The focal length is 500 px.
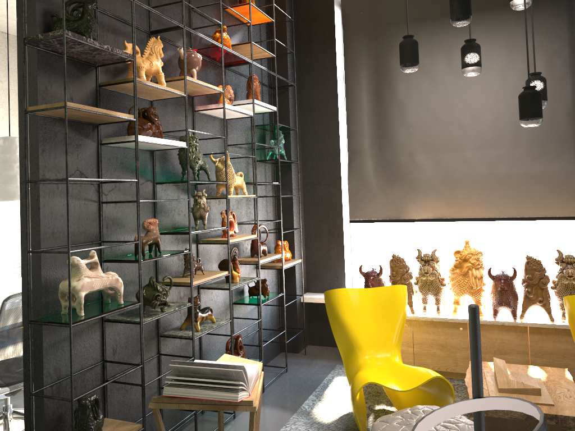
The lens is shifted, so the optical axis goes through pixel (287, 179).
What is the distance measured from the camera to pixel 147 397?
3147 millimetres

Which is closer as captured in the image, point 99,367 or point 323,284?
point 99,367

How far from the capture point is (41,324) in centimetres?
233

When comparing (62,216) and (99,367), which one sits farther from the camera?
(99,367)

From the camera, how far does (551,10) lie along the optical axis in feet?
14.8

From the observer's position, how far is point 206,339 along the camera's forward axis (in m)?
3.80

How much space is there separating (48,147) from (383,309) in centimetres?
258

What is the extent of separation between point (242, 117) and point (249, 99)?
160 mm

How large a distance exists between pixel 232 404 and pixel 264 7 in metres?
3.91

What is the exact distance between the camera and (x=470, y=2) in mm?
2920

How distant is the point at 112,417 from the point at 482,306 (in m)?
2.94

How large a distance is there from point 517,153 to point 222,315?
3020 millimetres

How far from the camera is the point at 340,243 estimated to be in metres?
5.20

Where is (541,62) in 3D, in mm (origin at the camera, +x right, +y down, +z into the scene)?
(2313, -1071, 4522)

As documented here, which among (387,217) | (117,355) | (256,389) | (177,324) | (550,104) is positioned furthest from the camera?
(387,217)

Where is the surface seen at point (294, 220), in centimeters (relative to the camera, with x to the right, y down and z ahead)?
(7, 42, 511)

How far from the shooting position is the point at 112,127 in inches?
117

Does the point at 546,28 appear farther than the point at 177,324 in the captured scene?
Yes

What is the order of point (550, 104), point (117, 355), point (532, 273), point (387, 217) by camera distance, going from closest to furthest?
point (117, 355) < point (532, 273) < point (550, 104) < point (387, 217)

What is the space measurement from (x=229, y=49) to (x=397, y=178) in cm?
218

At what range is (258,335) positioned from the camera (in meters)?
4.63

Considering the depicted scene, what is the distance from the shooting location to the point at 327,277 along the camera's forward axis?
5.25 metres

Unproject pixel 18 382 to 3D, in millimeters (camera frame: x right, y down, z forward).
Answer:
(-1289, 974, 2383)
